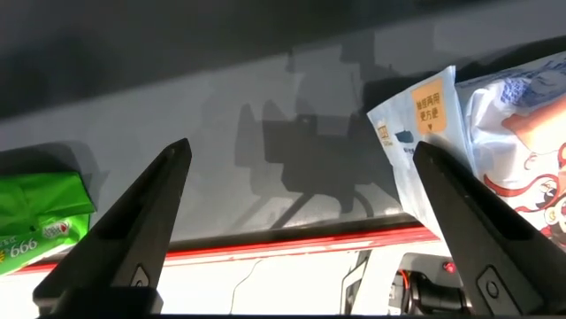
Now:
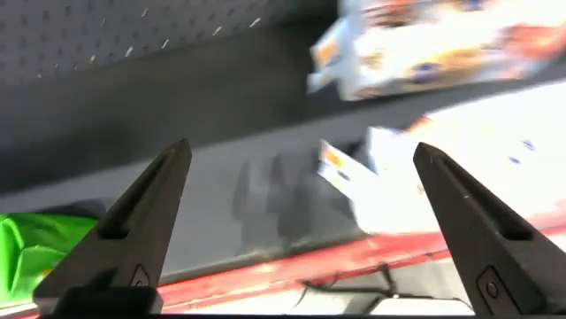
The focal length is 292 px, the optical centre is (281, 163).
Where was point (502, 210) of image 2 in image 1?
on the gripper
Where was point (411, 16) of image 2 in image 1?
out of view
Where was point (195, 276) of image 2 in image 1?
[183, 249]
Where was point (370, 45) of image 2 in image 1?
out of view
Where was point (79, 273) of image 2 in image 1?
on the gripper
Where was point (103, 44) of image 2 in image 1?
out of view
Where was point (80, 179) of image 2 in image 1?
[41, 114]
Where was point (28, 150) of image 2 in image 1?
out of view
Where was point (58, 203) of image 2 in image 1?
[21, 144]
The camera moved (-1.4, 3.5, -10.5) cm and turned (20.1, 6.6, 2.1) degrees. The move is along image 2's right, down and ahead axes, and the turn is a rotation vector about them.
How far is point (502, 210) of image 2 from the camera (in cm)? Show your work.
Same point in image 1: it moves with the camera, so can't triangulate
Depth by eye ≈ 8.9 cm
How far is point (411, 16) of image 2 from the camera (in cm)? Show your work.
Same point in image 1: out of view, so can't triangulate
Depth by eye ≈ 25.5 cm
